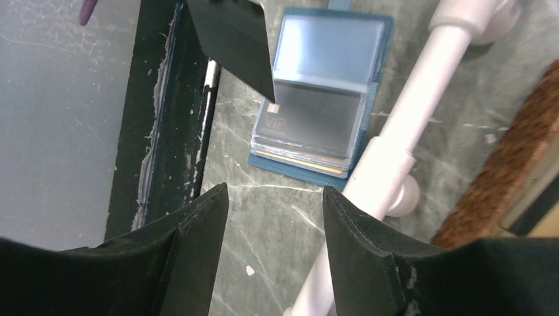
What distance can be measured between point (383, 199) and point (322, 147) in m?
0.07

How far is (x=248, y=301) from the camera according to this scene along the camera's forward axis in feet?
0.94

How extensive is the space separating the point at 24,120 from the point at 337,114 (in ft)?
1.49

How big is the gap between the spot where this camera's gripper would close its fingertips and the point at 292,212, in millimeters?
132

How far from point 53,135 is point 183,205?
232 mm

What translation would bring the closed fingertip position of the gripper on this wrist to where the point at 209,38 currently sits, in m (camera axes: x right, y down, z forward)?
(-0.040, -0.090, 0.024)

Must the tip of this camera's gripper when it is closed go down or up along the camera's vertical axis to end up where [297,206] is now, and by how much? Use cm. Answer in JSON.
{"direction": "down", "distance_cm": 2.9}

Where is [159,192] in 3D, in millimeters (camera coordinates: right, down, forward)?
(-144, 41, 327)

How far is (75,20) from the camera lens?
1.253 ft

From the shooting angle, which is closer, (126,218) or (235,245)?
(235,245)

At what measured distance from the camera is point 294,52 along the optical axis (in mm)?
270

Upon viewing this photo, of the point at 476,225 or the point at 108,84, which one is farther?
the point at 108,84

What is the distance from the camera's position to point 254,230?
11.33 inches

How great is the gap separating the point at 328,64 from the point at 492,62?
130 mm

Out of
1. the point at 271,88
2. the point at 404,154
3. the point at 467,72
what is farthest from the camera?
the point at 467,72

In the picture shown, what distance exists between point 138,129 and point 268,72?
0.820 ft

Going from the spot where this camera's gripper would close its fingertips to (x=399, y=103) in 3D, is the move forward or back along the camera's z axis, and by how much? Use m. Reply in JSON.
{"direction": "forward", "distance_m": 0.048}

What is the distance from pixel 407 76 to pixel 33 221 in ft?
1.67

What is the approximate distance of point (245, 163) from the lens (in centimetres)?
29.4

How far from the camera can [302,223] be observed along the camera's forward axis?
272 millimetres

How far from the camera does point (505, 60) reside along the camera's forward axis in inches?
8.75

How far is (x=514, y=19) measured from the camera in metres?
0.20

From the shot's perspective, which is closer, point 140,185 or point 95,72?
point 140,185

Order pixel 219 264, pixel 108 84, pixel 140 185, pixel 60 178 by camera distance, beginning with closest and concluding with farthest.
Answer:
pixel 219 264 < pixel 140 185 < pixel 108 84 < pixel 60 178

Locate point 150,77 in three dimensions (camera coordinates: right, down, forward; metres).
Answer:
(-0.157, -0.093, 0.332)

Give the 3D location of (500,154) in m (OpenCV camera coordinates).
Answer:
(0.152, -0.002, 0.200)

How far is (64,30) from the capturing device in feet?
1.27
